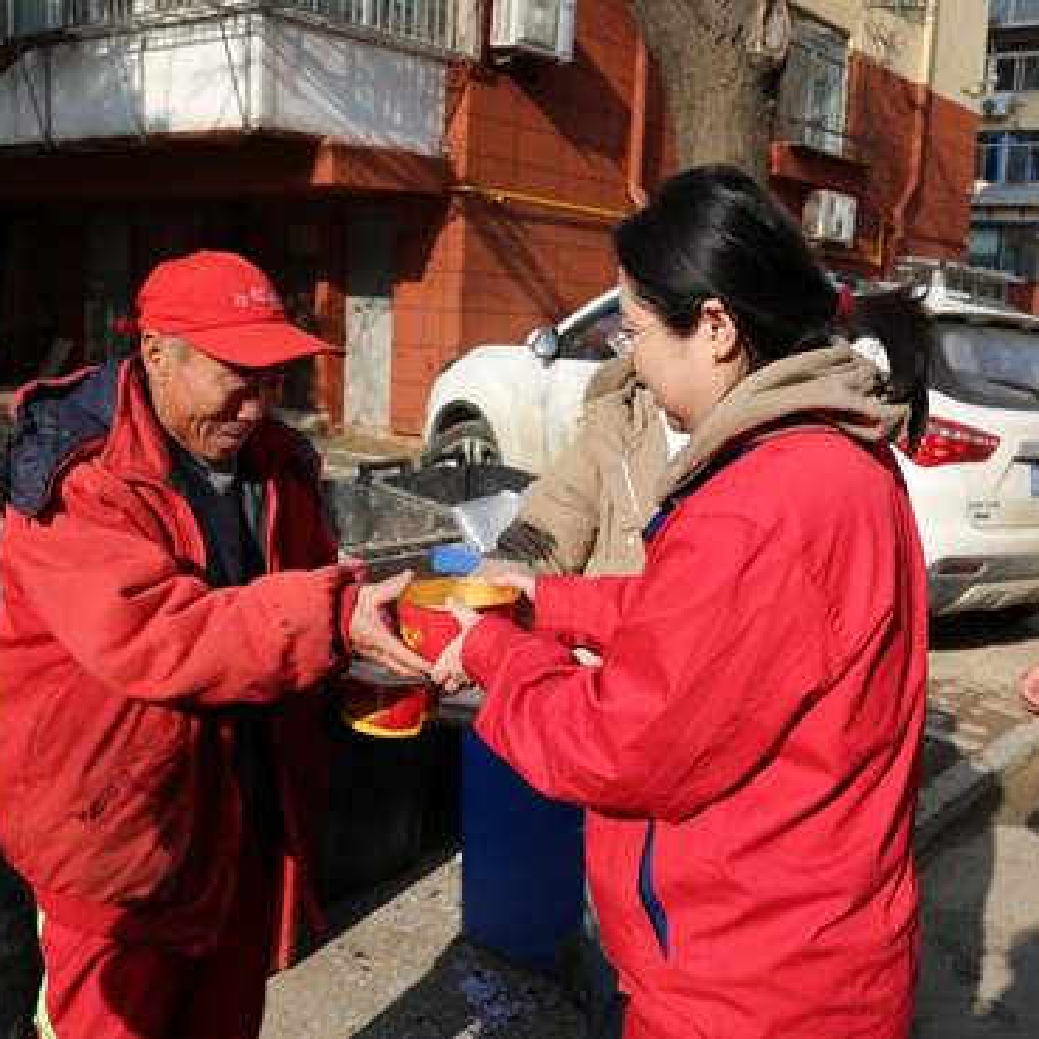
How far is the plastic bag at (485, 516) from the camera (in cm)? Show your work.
Endpoints: (451, 509), (519, 509)
Actual size ≈ 23.3 cm
Size in the image = 519 − 451 = 68 px
Focal length ≈ 1180 px
Distance from the camera = focal length × actual size ÷ size in the image = 1180 × 23.3 ÷ 68 = 404.3 cm
